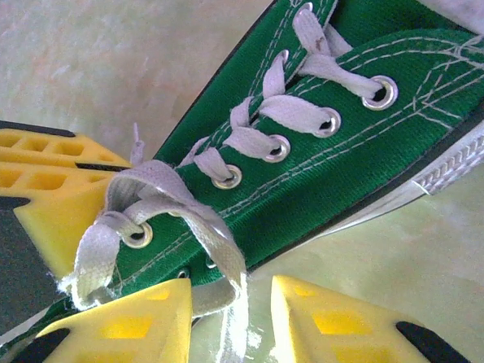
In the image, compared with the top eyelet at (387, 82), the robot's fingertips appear lower.
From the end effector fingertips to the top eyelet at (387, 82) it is 7.3 cm.
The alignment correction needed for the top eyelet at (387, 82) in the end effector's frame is 4.1 cm to the right and 5.8 cm up.
